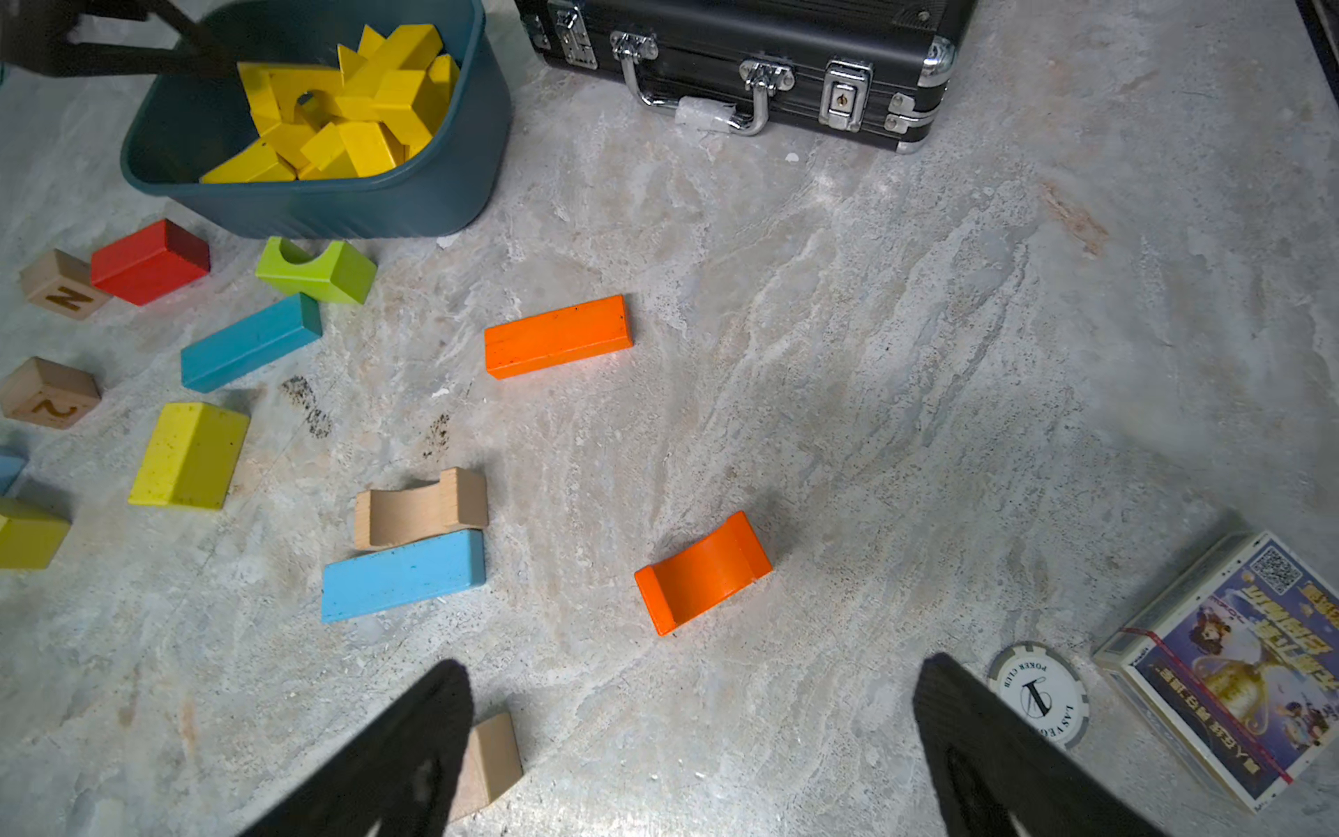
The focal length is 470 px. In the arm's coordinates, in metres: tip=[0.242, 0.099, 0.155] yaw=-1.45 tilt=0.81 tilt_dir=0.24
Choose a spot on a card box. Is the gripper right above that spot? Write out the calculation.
Card box: at (1231, 667)
Where the gripper would land: (713, 630)
Offset right in the picture ≈ 0.220 m
Offset up in the picture ≈ -0.008 m
Picture right, in the arm's axes = (cos(yaw), sin(yaw)) = (cos(-1.45), sin(-1.45)) = (0.121, -0.993)
Picture up, in the arm's axes = (-sin(yaw), cos(yaw)) = (0.993, 0.121)
Move = offset right × picture right + offset up × picture up = 0.220 × (0.121, -0.993) + (-0.008) × (0.993, 0.121) = (0.019, -0.219) m
New position = tip + move = (0.242, 0.099) + (0.019, -0.219) = (0.261, -0.120) m
Length of the move = √(0.019² + (-0.219)²) = 0.220 m
Lined up (within 0.02 m)? 0.220 ≥ 0.02, so no
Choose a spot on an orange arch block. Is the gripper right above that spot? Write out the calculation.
Orange arch block: at (701, 572)
Where the gripper would land: (713, 630)
Offset right in the picture ≈ -0.005 m
Offset up in the picture ≈ 0.026 m
Picture right, in the arm's axes = (cos(yaw), sin(yaw)) = (cos(-1.45), sin(-1.45)) = (0.121, -0.993)
Picture up, in the arm's axes = (-sin(yaw), cos(yaw)) = (0.993, 0.121)
Move = offset right × picture right + offset up × picture up = -0.005 × (0.121, -0.993) + 0.026 × (0.993, 0.121) = (0.025, 0.008) m
New position = tip + move = (0.242, 0.099) + (0.025, 0.008) = (0.267, 0.107) m
Length of the move = √(0.025² + 0.008²) = 0.026 m
Lined up (within 0.02 m)? 0.026 ≥ 0.02, so no
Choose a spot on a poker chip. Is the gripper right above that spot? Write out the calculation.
Poker chip: at (1040, 692)
Where the gripper would land: (713, 630)
Offset right in the picture ≈ 0.149 m
Offset up in the picture ≈ -0.021 m
Picture right, in the arm's axes = (cos(yaw), sin(yaw)) = (cos(-1.45), sin(-1.45)) = (0.121, -0.993)
Picture up, in the arm's axes = (-sin(yaw), cos(yaw)) = (0.993, 0.121)
Move = offset right × picture right + offset up × picture up = 0.149 × (0.121, -0.993) + (-0.021) × (0.993, 0.121) = (-0.003, -0.150) m
New position = tip + move = (0.242, 0.099) + (-0.003, -0.150) = (0.239, -0.051) m
Length of the move = √((-0.003)² + (-0.150)²) = 0.150 m
Lined up (within 0.02 m)? 0.150 ≥ 0.02, so no
